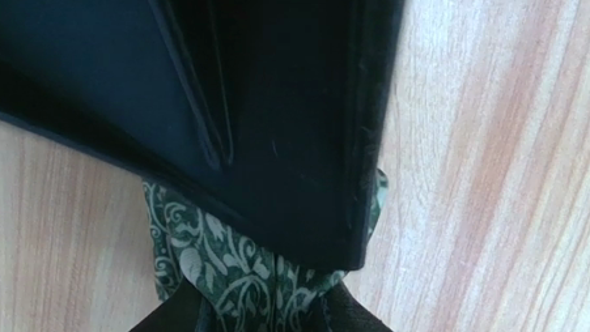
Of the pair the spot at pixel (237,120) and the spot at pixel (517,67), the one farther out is the spot at pixel (517,67).
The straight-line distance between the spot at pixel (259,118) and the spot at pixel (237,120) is 0.4 cm.
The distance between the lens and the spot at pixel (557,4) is 14.9 cm.
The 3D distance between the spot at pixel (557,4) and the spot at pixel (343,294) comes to 9.6 cm.
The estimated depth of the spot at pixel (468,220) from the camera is 15.8 cm.
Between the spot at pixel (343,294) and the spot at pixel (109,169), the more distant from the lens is the spot at pixel (109,169).
